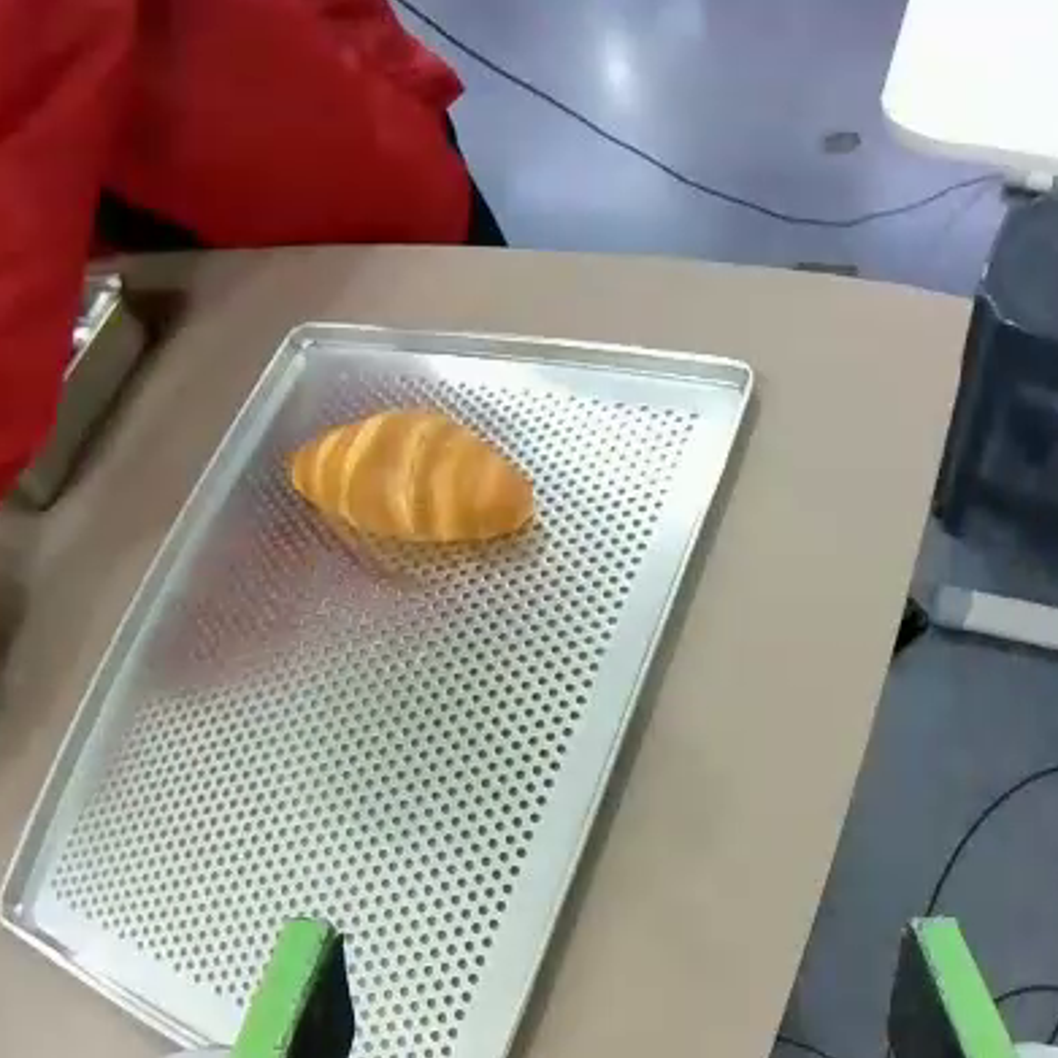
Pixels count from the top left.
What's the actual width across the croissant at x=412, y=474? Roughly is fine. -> 7cm or so.
